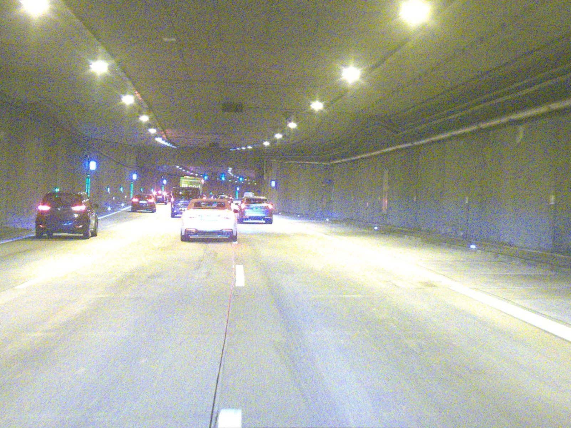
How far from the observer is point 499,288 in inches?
788

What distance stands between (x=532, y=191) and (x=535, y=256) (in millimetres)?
4813

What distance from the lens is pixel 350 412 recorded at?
8562mm

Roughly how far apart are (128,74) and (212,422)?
99.6 ft

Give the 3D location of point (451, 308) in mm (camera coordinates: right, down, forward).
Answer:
(2220, 1257, 16317)

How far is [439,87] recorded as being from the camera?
125 feet

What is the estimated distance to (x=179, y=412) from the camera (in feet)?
27.8

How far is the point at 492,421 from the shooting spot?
820cm

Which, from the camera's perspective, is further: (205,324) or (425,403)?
(205,324)

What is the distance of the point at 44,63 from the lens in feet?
116

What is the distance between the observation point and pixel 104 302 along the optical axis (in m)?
17.0

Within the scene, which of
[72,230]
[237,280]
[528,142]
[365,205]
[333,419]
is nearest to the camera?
[333,419]

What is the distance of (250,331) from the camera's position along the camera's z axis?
44.4 ft

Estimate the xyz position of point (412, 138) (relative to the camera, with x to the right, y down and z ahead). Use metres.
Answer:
(5.55, -3.26, 53.52)

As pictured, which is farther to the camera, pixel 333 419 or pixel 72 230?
pixel 72 230

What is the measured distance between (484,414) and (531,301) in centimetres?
931

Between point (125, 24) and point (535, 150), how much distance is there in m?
11.7

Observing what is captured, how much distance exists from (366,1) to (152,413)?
14.3 meters

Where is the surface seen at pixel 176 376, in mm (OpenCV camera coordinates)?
(-903, 1335, 10102)

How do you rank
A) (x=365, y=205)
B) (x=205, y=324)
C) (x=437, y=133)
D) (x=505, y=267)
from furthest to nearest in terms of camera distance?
(x=365, y=205)
(x=437, y=133)
(x=505, y=267)
(x=205, y=324)

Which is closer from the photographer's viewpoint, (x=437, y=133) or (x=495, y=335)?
(x=495, y=335)

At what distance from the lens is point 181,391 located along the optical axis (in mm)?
9456

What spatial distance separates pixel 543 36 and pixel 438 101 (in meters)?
16.5
